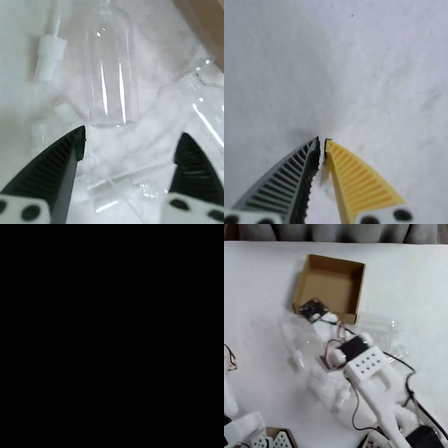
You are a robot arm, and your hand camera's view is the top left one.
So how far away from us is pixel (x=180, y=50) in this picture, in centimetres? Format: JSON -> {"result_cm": 20.3}
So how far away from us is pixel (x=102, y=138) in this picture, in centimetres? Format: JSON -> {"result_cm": 20.8}
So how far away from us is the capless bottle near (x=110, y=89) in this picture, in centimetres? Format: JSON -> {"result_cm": 20.2}
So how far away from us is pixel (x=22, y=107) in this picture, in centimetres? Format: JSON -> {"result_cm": 19.9}
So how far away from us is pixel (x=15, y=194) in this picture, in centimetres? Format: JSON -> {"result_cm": 7.9}
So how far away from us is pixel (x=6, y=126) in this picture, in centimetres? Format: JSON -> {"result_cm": 20.0}
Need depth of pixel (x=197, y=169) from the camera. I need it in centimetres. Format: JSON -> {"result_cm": 9.8}
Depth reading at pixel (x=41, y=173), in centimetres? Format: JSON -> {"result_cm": 9.3}
